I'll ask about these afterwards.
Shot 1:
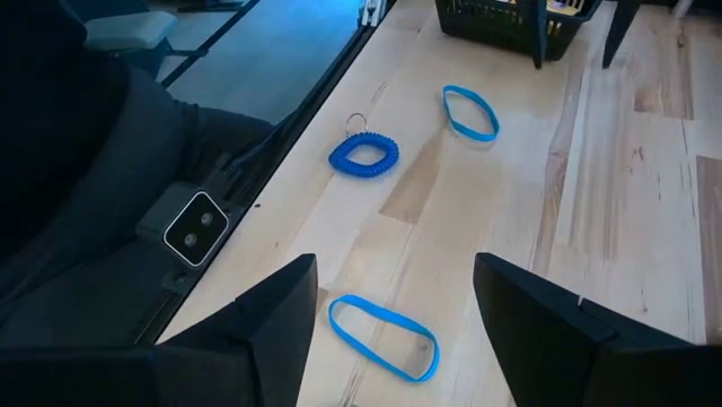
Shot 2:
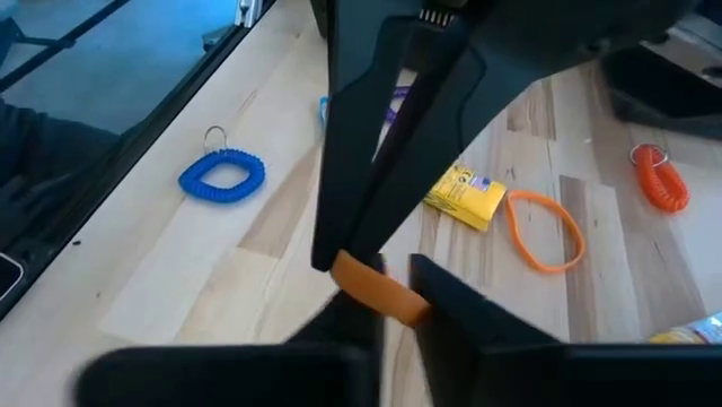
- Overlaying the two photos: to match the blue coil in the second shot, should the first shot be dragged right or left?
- left
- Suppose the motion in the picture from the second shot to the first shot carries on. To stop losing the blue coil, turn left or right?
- right
